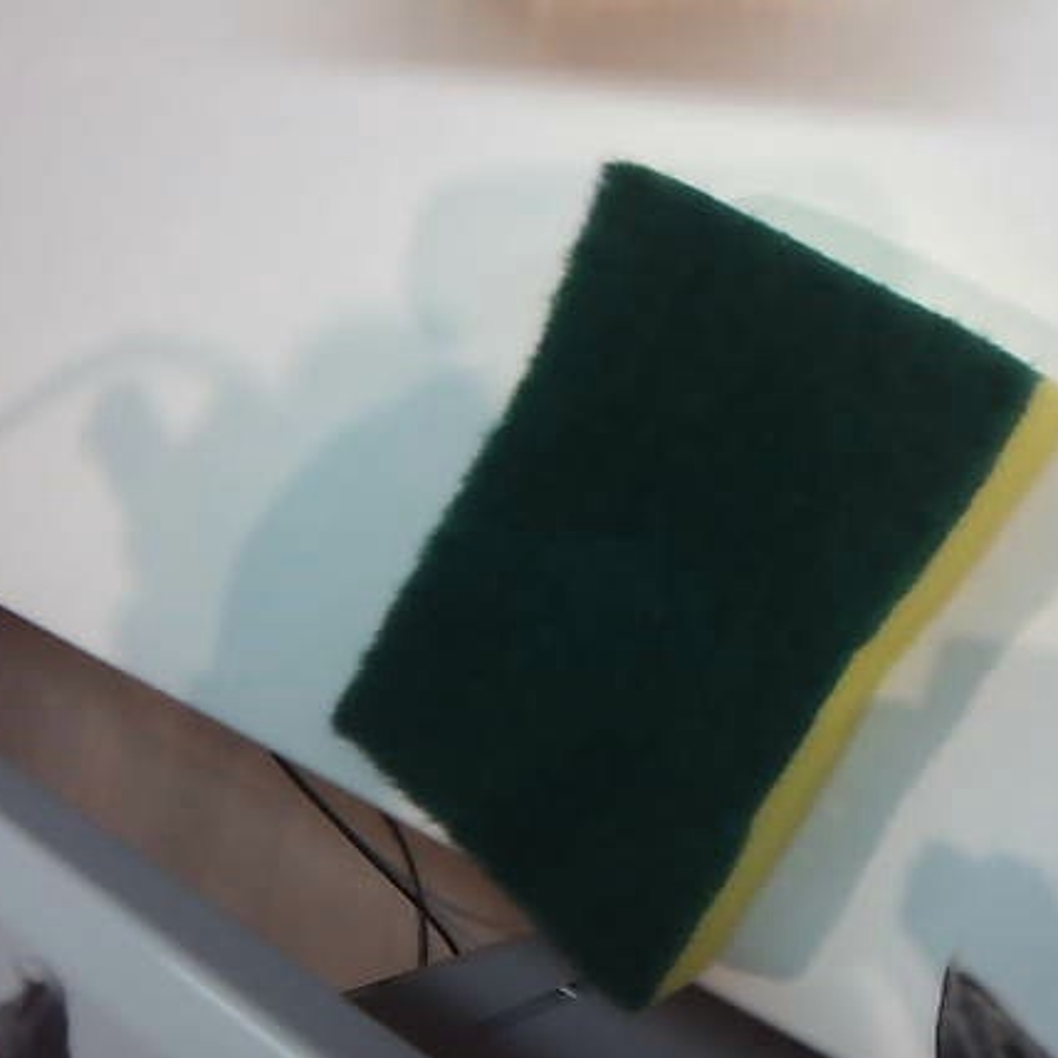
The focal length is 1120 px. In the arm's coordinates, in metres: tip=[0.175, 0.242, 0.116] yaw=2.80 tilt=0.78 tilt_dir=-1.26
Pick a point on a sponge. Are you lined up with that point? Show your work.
Sponge: at (752, 458)
Going straight down, the gripper lands at: (856, 821)
Gap right in the picture ~ -0.005 m
Gap up in the picture ~ 0.051 m
Picture right, in the arm's axes = (cos(yaw), sin(yaw)) = (cos(2.80), sin(2.80)) = (-0.942, 0.335)
Picture up, in the arm's axes = (-sin(yaw), cos(yaw)) = (-0.335, -0.942)
Move = gap right * picture right + gap up * picture up = -0.005 * (-0.942, 0.335) + 0.051 * (-0.335, -0.942) = (-0.012, -0.050) m
New position = tip + move = (0.175, 0.242) + (-0.012, -0.050) = (0.163, 0.192) m
Length of the move = sqrt((-0.012)**2 + (-0.050)**2) = 0.051 m
Lined up (within 0.02 m)? 0.051 >= 0.02, so no
